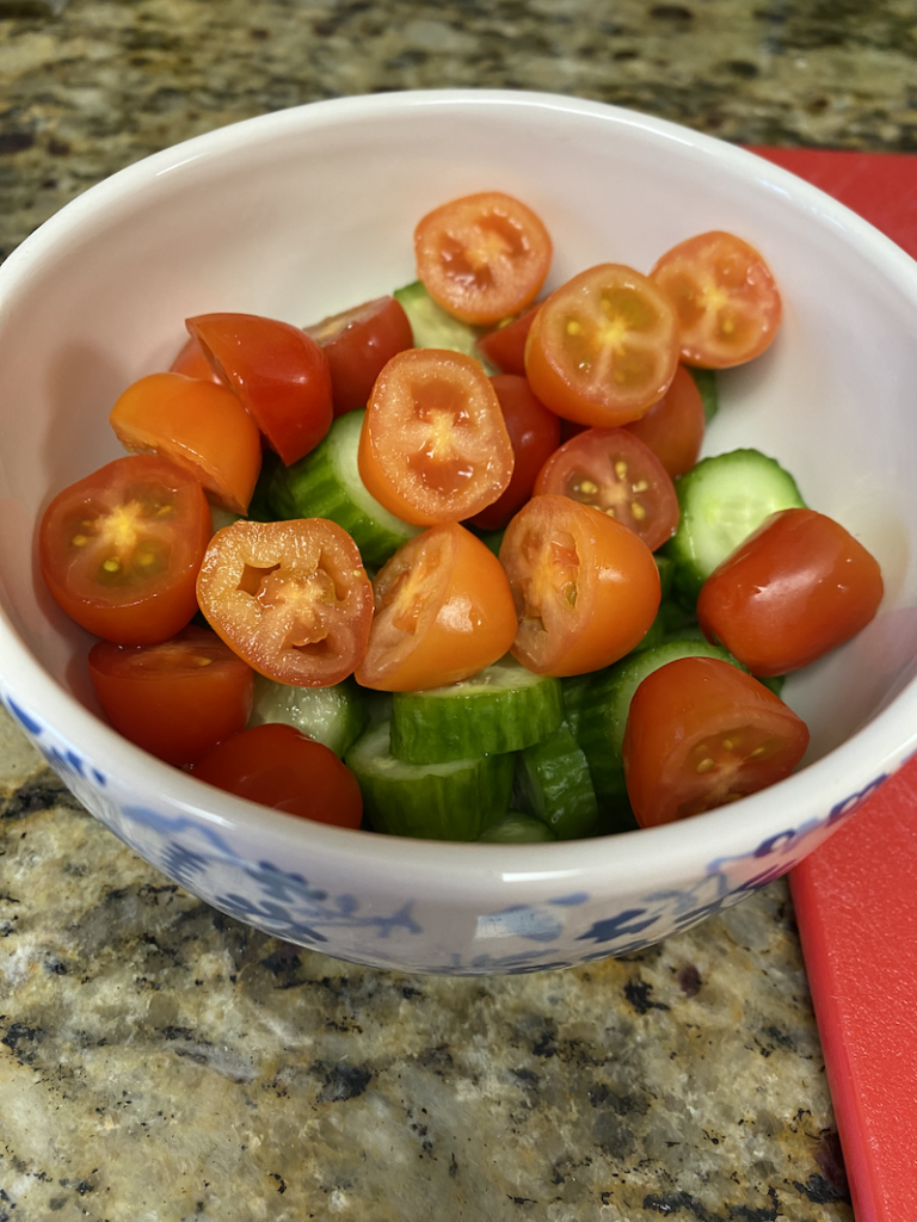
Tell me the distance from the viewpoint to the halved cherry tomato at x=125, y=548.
Roughly 9.2 in.
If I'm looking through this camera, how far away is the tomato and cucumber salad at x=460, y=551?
9.0 in.
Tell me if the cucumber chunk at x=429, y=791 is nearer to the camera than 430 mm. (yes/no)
Yes
